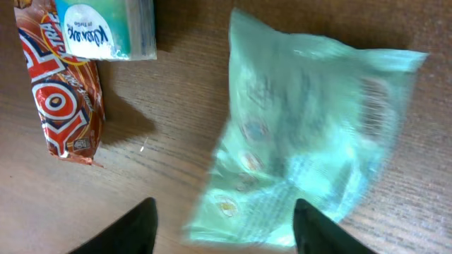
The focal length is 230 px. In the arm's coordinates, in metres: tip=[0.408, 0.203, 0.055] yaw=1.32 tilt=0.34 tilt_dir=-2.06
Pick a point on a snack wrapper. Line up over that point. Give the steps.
Snack wrapper: pixel (66, 91)
Going straight down, the gripper lands at: (244, 169)
Error right in the picture ≈ -0.129 m
Error up in the picture ≈ 0.034 m
Picture right, in the arm's axes = (cos(yaw), sin(yaw)) = (cos(1.32), sin(1.32)) = (0.248, 0.969)
Picture up, in the arm's axes = (-sin(yaw), cos(yaw)) = (-0.969, 0.248)
Move = error right * picture right + error up * picture up = -0.129 * (0.248, 0.969) + 0.034 * (-0.969, 0.248) = (-0.065, -0.117) m
Goal = tip + move = (0.408, 0.203) + (-0.065, -0.117) = (0.343, 0.086) m
Distance to move = sqrt((-0.065)^2 + (-0.117)^2) = 0.134 m
Lined up to begin with (within 0.02 m)? 0.134 >= 0.02, so no
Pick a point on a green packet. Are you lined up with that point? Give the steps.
Green packet: pixel (320, 92)
Going straight down, the gripper lands at: (244, 169)
Error right in the picture ≈ 0.034 m
Error up in the picture ≈ 0.045 m
Picture right, in the arm's axes = (cos(yaw), sin(yaw)) = (cos(1.32), sin(1.32)) = (0.248, 0.969)
Picture up, in the arm's axes = (-sin(yaw), cos(yaw)) = (-0.969, 0.248)
Move = error right * picture right + error up * picture up = 0.034 * (0.248, 0.969) + 0.045 * (-0.969, 0.248) = (-0.035, 0.044) m
Goal = tip + move = (0.408, 0.203) + (-0.035, 0.044) = (0.373, 0.247) m
Distance to move = sqrt((-0.035)^2 + 0.044^2) = 0.056 m
Lined up (within 0.02 m)? 0.056 >= 0.02, so no
